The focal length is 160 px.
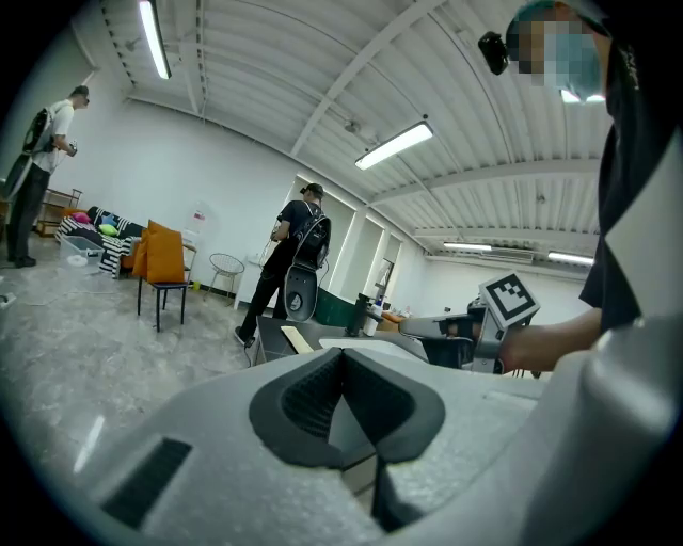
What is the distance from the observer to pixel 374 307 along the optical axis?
73.9 centimetres

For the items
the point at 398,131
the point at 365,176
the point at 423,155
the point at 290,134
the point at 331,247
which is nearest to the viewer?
the point at 398,131

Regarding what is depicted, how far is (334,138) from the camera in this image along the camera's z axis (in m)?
2.084

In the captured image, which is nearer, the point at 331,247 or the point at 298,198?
the point at 298,198

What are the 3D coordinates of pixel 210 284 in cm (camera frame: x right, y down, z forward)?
(-215.3, 24.1, 223.5)

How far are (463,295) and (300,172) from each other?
5156mm

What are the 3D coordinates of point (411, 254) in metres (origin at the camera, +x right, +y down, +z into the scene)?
(2.152, -0.472, 4.677)

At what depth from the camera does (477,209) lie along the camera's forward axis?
2.356 meters

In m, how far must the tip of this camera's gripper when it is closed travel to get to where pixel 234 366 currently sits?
1.520

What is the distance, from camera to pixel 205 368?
0.890 meters

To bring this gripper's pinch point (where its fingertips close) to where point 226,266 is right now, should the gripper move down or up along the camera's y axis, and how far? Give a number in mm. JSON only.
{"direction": "up", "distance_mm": 114}

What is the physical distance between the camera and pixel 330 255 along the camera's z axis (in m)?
3.486

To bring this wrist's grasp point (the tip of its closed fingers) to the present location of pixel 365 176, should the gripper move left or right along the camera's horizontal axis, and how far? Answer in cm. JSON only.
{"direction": "right", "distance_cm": 46.9}

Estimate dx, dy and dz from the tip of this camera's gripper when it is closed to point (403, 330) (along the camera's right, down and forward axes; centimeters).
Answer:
(8.5, 3.6, 11.1)

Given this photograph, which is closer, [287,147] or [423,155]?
[423,155]

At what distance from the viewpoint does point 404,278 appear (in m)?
4.638

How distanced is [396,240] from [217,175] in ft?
14.737

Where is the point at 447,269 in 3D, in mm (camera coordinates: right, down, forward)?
(3300, -14, 4452)

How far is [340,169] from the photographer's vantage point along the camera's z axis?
286.5cm

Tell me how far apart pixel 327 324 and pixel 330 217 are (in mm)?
2214

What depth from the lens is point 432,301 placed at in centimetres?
460.7

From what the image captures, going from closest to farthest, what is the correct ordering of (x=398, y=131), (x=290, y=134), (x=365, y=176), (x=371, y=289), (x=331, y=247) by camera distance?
(x=398, y=131)
(x=290, y=134)
(x=365, y=176)
(x=331, y=247)
(x=371, y=289)

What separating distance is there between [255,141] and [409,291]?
5.397 m

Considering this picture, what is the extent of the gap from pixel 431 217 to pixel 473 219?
36.70 inches

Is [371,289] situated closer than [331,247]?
No

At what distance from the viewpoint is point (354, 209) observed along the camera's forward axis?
143.12 inches

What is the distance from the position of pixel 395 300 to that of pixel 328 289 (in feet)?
7.101
